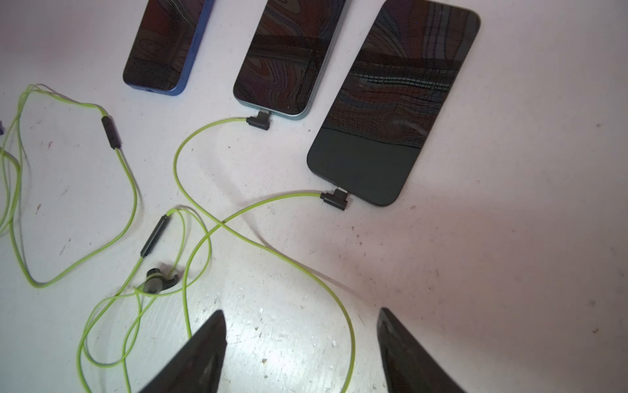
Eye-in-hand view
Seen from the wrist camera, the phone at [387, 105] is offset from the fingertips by 6.1 centimetres to the right.
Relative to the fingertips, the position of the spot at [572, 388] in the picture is lower.
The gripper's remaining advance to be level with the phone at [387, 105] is 11.4 centimetres.
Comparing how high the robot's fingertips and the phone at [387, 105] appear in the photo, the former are lower.
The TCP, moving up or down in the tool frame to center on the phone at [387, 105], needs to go 7.1 centimetres up.
